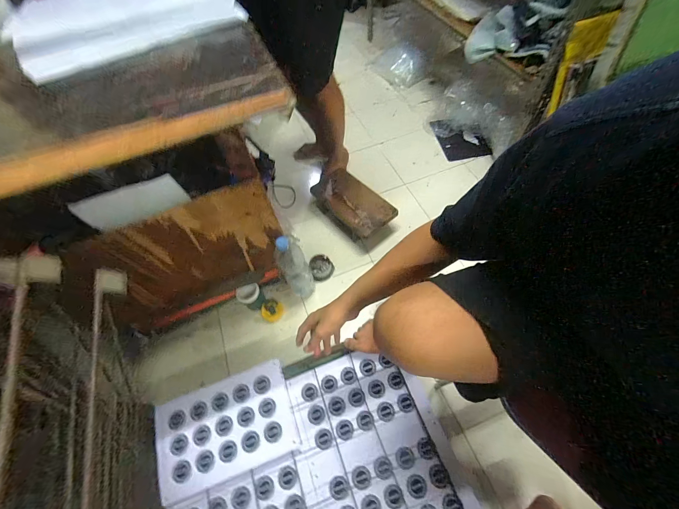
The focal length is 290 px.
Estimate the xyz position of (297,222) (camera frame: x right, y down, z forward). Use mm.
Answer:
(-175, -133, 1208)

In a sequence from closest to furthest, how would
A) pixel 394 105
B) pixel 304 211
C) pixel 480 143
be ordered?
pixel 304 211 < pixel 480 143 < pixel 394 105

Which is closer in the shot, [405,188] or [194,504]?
[194,504]

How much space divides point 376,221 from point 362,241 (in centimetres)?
9.2

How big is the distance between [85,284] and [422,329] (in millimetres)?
726

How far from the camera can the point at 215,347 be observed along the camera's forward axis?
97.0 cm

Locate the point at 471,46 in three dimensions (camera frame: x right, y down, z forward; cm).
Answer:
(51.6, -81.0, 112.3)

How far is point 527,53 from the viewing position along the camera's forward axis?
0.995m

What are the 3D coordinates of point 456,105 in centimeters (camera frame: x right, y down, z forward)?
(57.1, -72.4, 140.4)

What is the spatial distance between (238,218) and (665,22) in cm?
119.9

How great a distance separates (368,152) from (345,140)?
0.124m

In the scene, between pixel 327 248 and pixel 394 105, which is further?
pixel 394 105

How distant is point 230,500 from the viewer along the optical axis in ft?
2.155

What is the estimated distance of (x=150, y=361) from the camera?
0.983m

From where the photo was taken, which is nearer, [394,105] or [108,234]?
[108,234]

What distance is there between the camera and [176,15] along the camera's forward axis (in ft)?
1.479

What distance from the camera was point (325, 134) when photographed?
1426 mm

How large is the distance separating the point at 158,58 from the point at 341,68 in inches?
62.73

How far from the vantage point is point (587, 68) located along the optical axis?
2.834 feet

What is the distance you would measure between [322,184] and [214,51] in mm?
790

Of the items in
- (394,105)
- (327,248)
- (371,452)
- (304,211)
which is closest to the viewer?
(371,452)

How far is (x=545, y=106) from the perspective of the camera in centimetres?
99.9

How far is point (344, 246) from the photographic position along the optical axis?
1139mm
